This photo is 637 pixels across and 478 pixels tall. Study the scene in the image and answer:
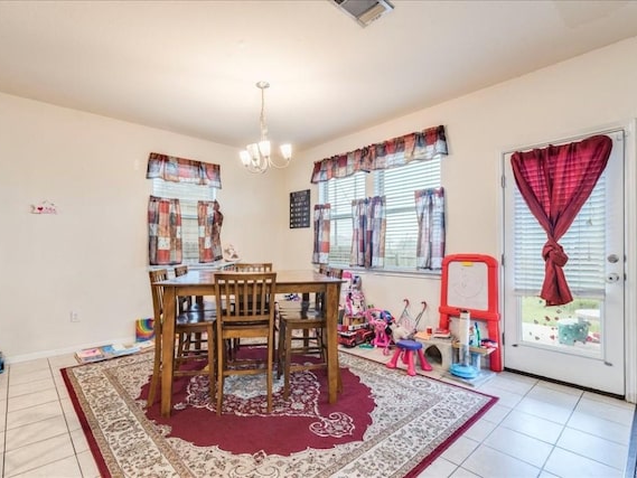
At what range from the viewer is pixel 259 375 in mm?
2846

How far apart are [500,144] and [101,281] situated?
445 centimetres

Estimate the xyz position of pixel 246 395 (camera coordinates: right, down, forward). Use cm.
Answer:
(-54, 117, 244)

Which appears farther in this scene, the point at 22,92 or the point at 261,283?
the point at 22,92

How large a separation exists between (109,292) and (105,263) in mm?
341

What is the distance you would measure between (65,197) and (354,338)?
3.54 metres

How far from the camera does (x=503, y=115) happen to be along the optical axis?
10.3ft

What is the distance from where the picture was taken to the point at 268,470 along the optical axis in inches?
64.7

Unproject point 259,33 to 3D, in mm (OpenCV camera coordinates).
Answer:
(-425, -1459, 2312)

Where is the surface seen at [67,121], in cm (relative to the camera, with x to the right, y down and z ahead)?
(-274, -128, 347)

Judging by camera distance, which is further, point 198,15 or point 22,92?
point 22,92

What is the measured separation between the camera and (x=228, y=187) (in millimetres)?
4878

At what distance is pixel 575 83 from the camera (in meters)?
2.75

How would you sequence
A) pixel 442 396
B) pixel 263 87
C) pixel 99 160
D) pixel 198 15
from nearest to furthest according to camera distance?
pixel 198 15
pixel 442 396
pixel 263 87
pixel 99 160

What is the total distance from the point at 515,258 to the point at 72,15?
12.8ft

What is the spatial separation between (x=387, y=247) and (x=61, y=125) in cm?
391

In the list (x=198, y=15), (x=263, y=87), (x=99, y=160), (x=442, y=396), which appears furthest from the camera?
(x=99, y=160)

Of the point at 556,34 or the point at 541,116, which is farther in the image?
the point at 541,116

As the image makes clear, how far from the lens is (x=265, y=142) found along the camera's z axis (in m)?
2.83

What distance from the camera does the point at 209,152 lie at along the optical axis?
4.67 meters

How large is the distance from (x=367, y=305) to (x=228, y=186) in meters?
2.64

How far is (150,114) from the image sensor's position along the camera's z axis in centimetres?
367

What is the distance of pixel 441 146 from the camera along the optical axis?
3.48m
